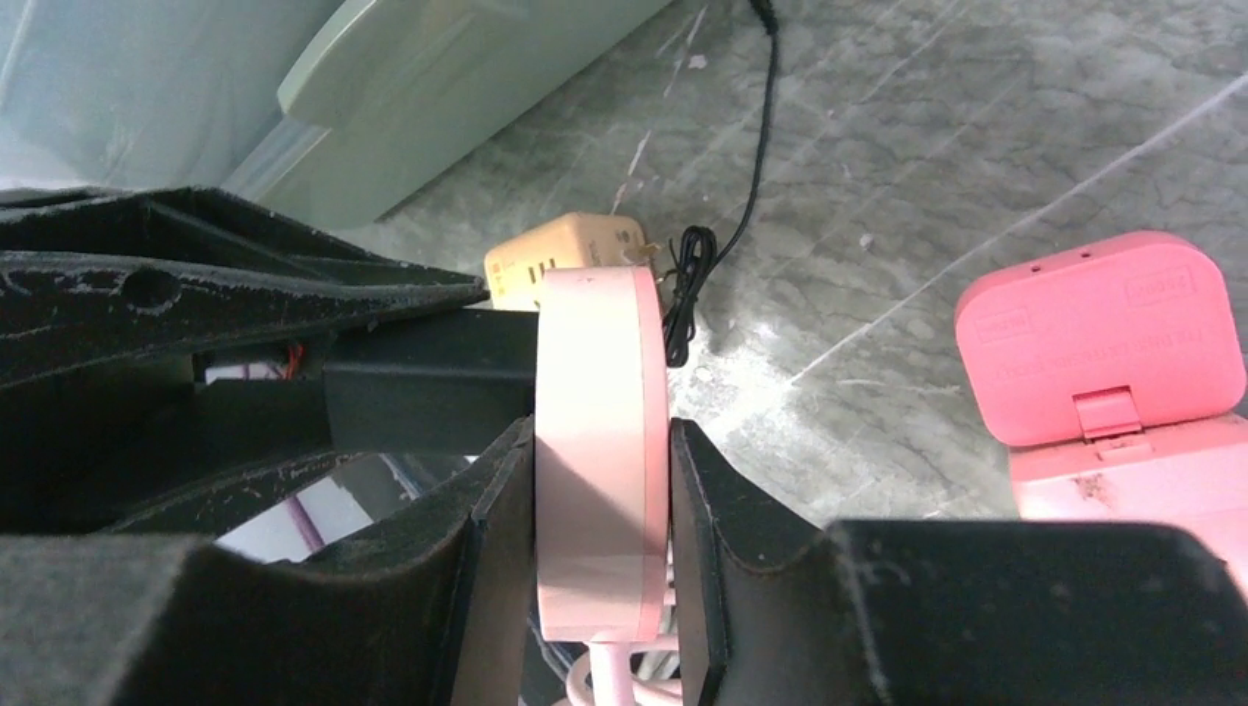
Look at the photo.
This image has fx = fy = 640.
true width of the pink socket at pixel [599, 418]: 2.7 cm
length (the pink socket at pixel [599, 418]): 8.5 cm
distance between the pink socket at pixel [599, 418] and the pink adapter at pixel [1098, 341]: 15.0 cm
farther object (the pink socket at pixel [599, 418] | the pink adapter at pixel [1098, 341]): the pink adapter
